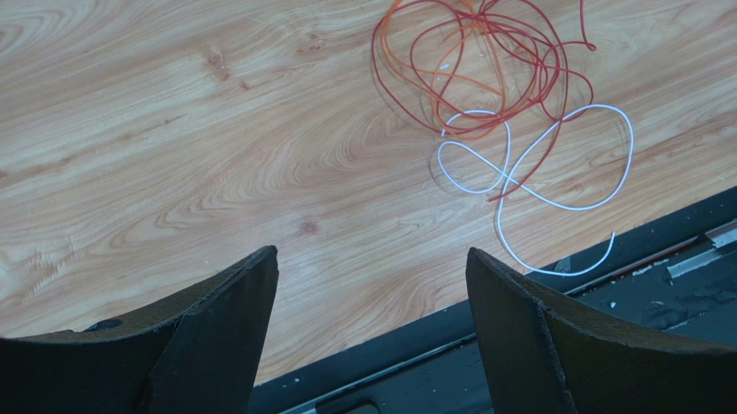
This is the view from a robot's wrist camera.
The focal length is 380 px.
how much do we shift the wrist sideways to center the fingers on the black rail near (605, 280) Right 226 millimeters
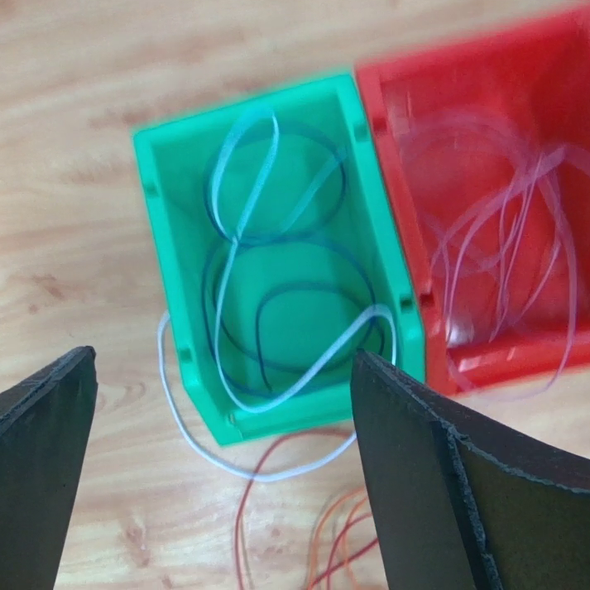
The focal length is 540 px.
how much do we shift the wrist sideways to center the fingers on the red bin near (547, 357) Right 167 millimeters
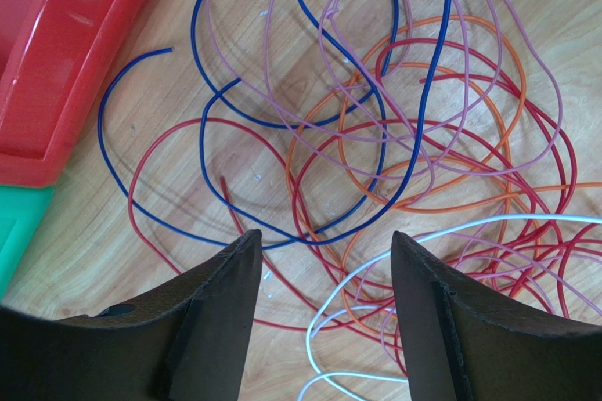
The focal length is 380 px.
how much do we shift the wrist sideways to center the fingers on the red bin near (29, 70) Left 106 millimeters
